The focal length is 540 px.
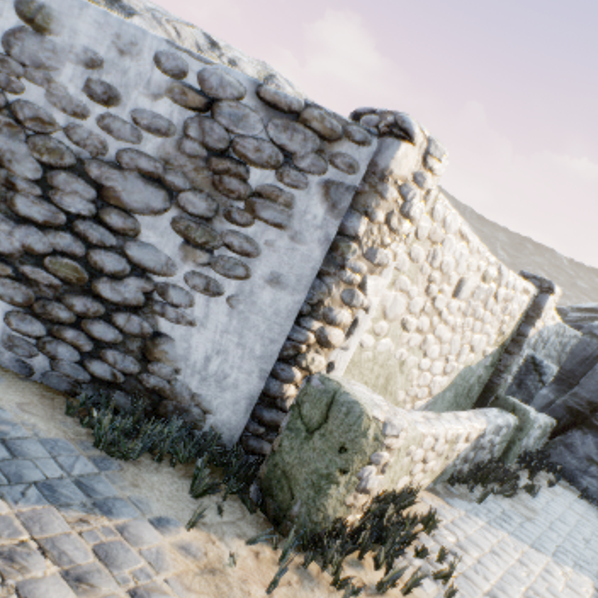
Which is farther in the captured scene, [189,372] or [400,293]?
[400,293]

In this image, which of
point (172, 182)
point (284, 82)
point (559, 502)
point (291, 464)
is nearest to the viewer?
point (291, 464)

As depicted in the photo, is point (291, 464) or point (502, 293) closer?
point (291, 464)

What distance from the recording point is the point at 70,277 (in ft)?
15.0

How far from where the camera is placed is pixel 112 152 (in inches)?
176

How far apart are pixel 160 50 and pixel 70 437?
2984 millimetres

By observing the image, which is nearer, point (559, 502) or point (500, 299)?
point (500, 299)

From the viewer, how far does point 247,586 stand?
3.17m

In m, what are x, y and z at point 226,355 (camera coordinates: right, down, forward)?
(-0.60, 0.50, 4.56)

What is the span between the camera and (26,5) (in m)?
4.42

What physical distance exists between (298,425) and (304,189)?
184 cm

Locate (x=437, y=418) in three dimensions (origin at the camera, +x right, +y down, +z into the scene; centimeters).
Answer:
(160, 140, 610)

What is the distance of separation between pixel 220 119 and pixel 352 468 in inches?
112

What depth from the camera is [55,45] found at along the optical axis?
14.6 ft

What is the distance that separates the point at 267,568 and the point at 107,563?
108 centimetres

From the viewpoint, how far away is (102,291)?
180 inches

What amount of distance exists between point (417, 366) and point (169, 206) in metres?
3.68

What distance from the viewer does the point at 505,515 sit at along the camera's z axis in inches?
266

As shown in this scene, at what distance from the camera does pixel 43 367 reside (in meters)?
4.64

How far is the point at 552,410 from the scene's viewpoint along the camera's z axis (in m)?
12.3

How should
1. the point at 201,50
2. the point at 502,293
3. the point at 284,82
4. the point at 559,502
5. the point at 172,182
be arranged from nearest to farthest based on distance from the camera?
the point at 172,182 < the point at 502,293 < the point at 559,502 < the point at 201,50 < the point at 284,82

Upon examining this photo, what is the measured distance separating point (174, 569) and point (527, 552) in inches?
179

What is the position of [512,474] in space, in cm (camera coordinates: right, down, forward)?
(345, 286, 839)
